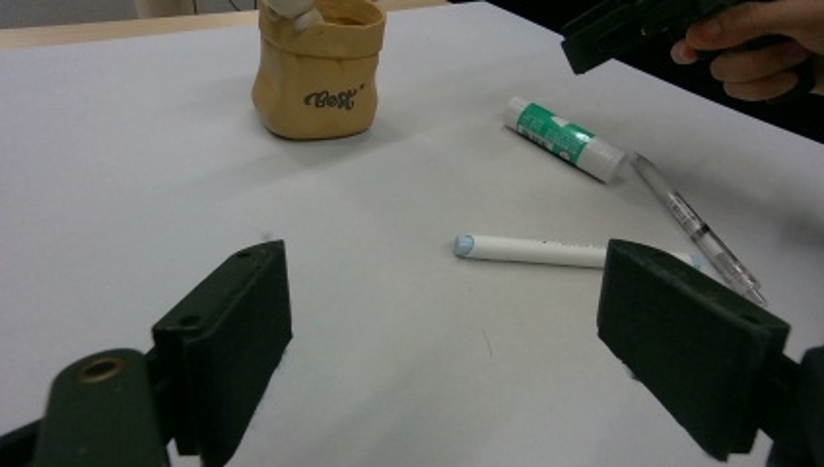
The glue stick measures 2 centimetres across.
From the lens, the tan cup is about 26 centimetres away.
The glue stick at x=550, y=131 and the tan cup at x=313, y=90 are 17 centimetres apart.
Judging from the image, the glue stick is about 9 centimetres long.
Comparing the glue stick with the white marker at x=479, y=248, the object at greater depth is the glue stick.
